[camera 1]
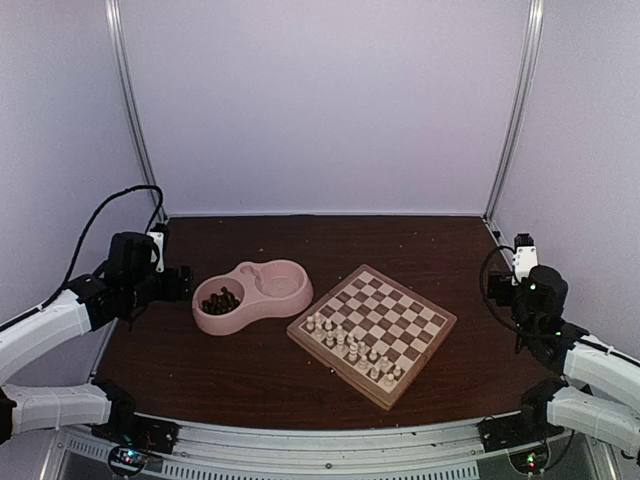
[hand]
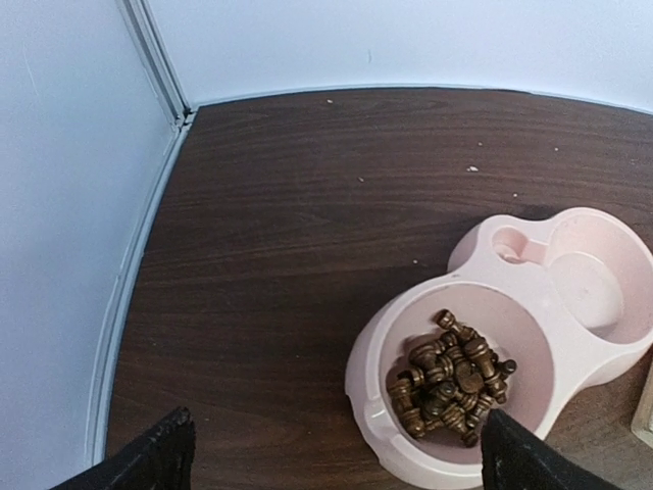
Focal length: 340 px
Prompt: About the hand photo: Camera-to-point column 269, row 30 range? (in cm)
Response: 40.1

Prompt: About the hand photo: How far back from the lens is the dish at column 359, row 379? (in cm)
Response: 20.6

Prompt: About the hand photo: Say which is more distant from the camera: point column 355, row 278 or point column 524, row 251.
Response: point column 355, row 278

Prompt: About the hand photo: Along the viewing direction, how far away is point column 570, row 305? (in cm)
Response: 25.3

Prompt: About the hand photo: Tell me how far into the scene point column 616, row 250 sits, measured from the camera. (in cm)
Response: 25.1

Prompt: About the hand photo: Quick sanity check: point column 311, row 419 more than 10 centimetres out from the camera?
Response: Yes.

